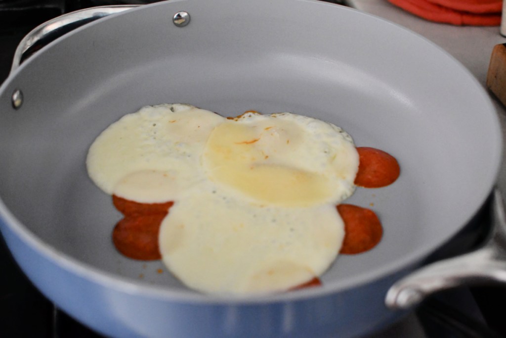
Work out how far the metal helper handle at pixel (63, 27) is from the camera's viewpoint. About 21.0 inches
